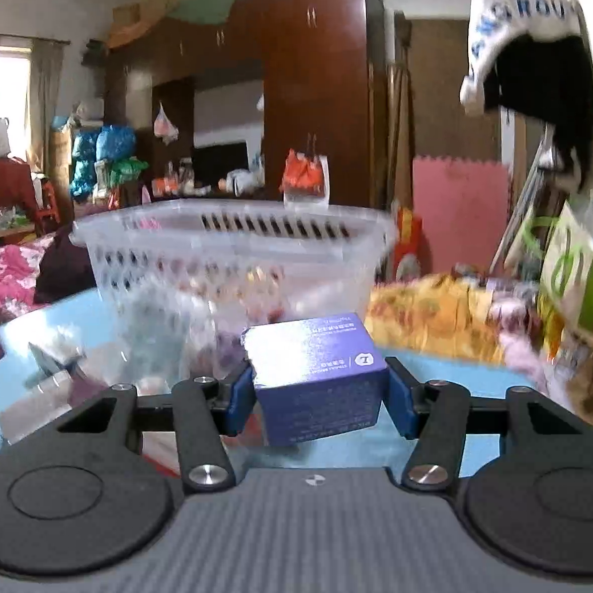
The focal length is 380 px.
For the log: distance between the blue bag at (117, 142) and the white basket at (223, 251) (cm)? 325.6 cm
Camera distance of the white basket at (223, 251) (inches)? 9.3 in
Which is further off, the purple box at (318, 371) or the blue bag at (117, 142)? the blue bag
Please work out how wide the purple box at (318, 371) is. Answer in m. 0.045 m
